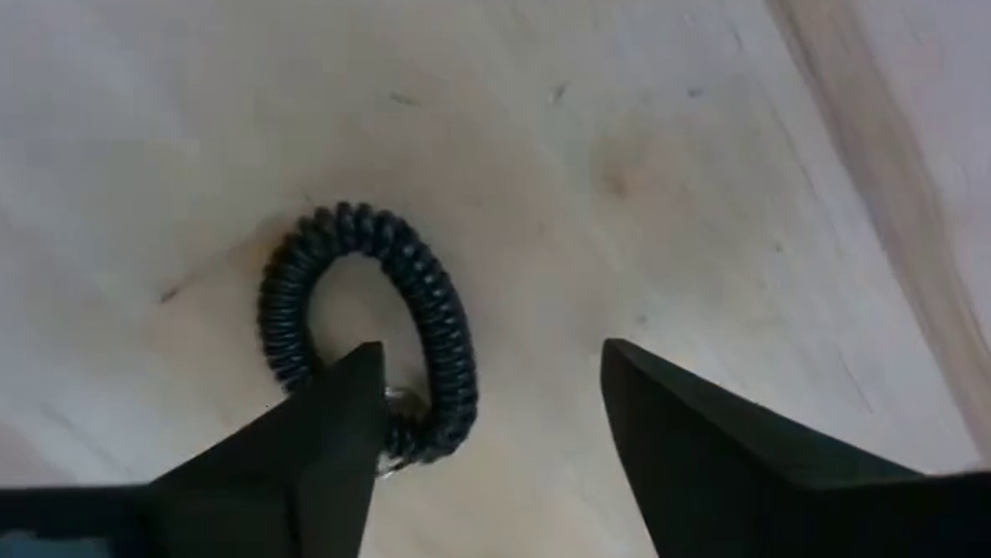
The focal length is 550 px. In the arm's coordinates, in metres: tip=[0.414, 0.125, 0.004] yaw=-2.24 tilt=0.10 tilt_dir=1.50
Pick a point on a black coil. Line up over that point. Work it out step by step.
Black coil: at (349, 230)
Going straight down, the gripper lands at: (506, 351)
Error right in the picture ≈ -0.030 m
Error up in the picture ≈ 0.028 m
Picture right, in the arm's axes = (cos(yaw), sin(yaw)) = (cos(-2.24), sin(-2.24)) = (-0.620, -0.784)
Picture up, in the arm's axes = (-sin(yaw), cos(yaw)) = (0.784, -0.620)
Move = error right · picture right + error up · picture up = -0.030 · (-0.620, -0.784) + 0.028 · (0.784, -0.620) = (0.041, 0.006) m
New position = tip + move = (0.414, 0.125) + (0.041, 0.006) = (0.455, 0.131) m
Distance to move = √(0.041² + 0.006²) = 0.041 m
Lined up already (within 0.02 m)? 0.041 ≥ 0.02, so no
